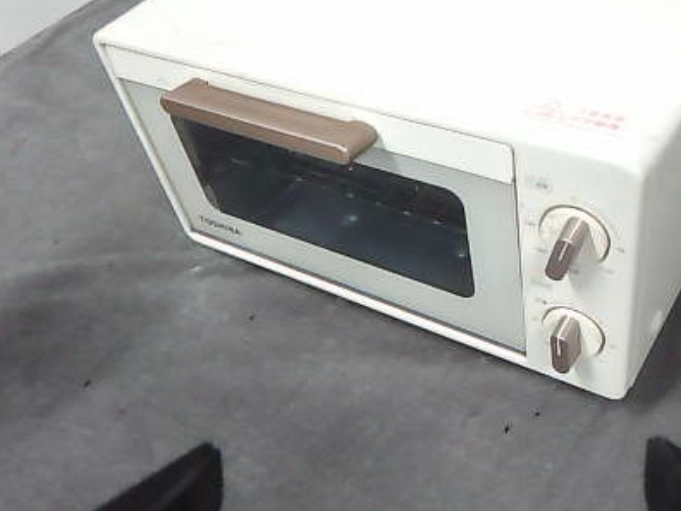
Work out whether the surface at [613, 0] or the surface at [492, 393] is the more distant one.
the surface at [492, 393]
Tell me how far it is between the surface at [578, 270] and the surface at [492, 393].
6 in
How far away does the surface at [578, 270] sit from the point where this was shot?
15 in
Give me the range from the camera to the surface at [604, 279].
15 in
Need depth of the surface at [272, 393] from the camera.
21 in
i need the depth for the surface at [315, 303]
23 in
How far back from the lens is the surface at [618, 30]?
16 in
